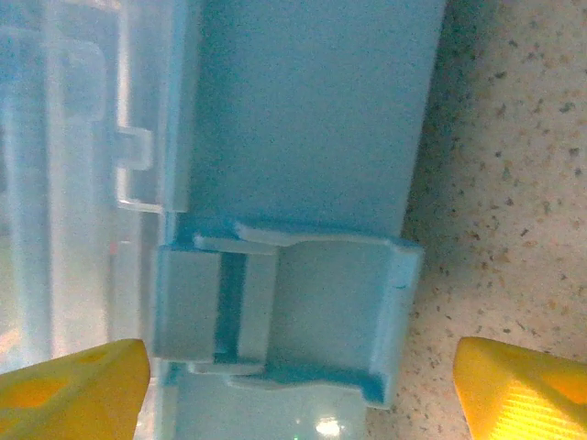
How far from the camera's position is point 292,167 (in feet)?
0.281

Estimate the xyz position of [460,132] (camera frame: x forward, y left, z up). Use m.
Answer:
(0.122, -0.057, 0.031)

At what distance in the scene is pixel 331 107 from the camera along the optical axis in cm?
8.5

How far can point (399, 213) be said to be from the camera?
3.65 inches

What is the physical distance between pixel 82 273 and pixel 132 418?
4.8 cm

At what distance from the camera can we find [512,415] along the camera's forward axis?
0.070 m

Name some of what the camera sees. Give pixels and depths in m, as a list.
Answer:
- blue latch [284, 321]: 0.090 m

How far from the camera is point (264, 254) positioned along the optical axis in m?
0.082

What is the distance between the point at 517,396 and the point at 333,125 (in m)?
0.068

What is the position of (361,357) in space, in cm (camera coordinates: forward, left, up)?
(9.4, -1.8, -3.5)

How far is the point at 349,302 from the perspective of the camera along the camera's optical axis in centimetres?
9.2

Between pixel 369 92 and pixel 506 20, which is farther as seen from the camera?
pixel 506 20

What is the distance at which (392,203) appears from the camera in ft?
0.301

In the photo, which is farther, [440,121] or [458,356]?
[440,121]

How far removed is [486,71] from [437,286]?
0.074 metres

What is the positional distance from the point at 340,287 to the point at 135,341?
0.053m

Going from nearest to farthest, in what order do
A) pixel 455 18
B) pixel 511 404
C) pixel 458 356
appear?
pixel 511 404 < pixel 458 356 < pixel 455 18

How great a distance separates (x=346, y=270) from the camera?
0.090m
